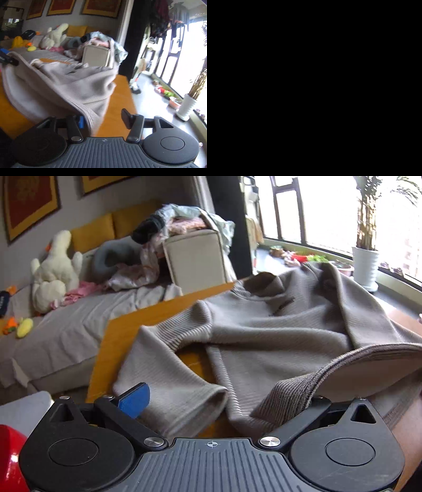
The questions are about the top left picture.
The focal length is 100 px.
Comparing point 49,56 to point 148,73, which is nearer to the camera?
point 49,56

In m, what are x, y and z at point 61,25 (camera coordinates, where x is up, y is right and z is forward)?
(1.121, -0.778, 1.352)

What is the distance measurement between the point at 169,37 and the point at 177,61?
116.1cm

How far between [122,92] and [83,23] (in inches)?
67.40

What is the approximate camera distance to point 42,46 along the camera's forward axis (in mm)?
1359

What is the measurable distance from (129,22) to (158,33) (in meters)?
1.518

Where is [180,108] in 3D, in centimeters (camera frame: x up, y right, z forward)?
(-36.2, 132.3, 126.3)

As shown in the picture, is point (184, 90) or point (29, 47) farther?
point (184, 90)

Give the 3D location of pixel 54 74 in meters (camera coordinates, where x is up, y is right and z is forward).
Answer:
(0.045, -0.176, 0.303)

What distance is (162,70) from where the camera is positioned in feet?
10.298

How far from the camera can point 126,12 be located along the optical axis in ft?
3.224

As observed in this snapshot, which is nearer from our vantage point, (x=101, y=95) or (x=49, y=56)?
(x=101, y=95)

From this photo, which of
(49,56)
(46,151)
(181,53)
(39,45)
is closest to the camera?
(46,151)

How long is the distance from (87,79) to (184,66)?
270.3 cm

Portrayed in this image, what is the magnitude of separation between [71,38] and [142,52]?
1.228 meters

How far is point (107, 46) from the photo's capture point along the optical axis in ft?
3.011

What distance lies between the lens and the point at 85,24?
149.1 cm

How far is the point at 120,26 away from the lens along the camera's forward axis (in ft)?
3.552

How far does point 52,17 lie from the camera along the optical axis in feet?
4.774

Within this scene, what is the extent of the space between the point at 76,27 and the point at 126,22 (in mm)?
925

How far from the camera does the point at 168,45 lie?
9.034 ft

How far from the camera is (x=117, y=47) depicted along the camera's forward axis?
102.7 centimetres

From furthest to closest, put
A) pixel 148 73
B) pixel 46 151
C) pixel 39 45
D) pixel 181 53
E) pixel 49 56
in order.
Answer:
pixel 148 73
pixel 181 53
pixel 39 45
pixel 49 56
pixel 46 151
